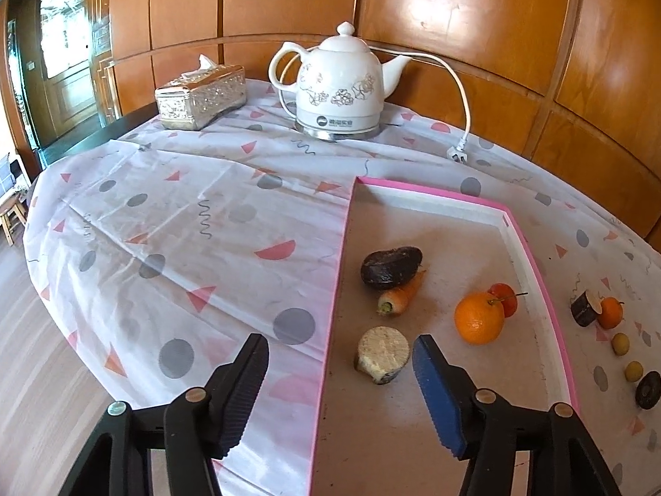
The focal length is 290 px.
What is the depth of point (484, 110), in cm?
42.3
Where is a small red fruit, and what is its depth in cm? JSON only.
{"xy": [502, 291], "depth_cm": 21.0}
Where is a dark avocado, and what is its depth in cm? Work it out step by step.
Pixel: (383, 269)
Edges: (360, 274), (420, 263)
Size in the image = sqrt((420 - 360)^2 + (274 - 263)^2) = 61 px
Real size ≈ 4.6 cm
Depth = focal length * real size / size in the image = 290 * 4.6 / 61 = 21.9 cm
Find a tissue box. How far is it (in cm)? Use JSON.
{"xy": [198, 96], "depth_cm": 41.2}
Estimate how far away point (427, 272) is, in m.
0.25
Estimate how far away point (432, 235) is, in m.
0.28
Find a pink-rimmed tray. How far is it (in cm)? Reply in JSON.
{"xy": [381, 466], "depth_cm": 14.0}
